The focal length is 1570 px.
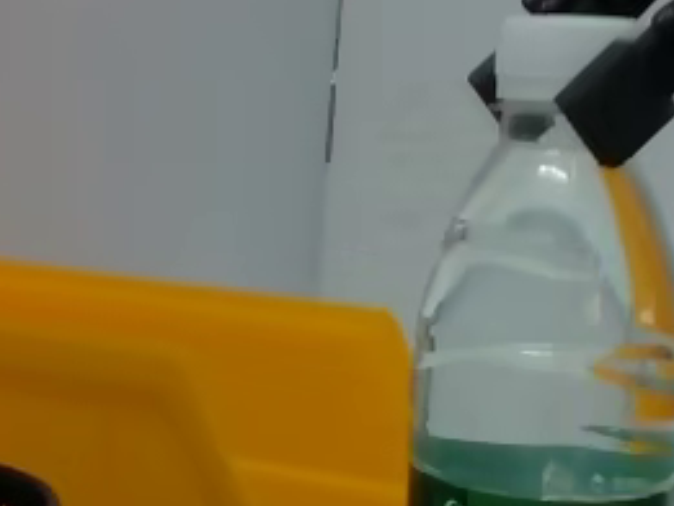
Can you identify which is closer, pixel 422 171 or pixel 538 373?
pixel 538 373

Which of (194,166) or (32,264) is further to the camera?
(194,166)

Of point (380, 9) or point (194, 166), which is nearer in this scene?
point (194, 166)

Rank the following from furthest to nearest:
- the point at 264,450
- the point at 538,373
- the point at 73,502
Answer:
the point at 264,450 → the point at 73,502 → the point at 538,373

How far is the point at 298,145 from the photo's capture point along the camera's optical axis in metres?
0.861

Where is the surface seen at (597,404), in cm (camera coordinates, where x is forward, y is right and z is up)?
(31.4, 5.2, -3.0)

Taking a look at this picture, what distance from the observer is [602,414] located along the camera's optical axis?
314mm

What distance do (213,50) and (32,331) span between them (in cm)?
35.6

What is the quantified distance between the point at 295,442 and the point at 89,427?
0.427 feet

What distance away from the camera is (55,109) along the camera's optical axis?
0.661 metres

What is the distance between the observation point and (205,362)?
0.560 m

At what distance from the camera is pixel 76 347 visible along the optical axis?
42.8 cm

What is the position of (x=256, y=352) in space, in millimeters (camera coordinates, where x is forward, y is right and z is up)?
(552, -28, -35)

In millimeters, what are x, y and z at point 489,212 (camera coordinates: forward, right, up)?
(325, 31, 8)

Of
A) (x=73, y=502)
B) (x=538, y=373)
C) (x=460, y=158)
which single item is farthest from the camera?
(x=460, y=158)

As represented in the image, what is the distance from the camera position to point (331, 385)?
1.776 feet

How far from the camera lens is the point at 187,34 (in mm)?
747

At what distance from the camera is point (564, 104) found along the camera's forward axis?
32.3 cm

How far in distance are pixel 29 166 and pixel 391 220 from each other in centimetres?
27.9

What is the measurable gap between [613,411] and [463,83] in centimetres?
55.7

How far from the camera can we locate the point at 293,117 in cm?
85.3

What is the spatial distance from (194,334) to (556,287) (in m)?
0.263

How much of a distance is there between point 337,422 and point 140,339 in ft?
0.266
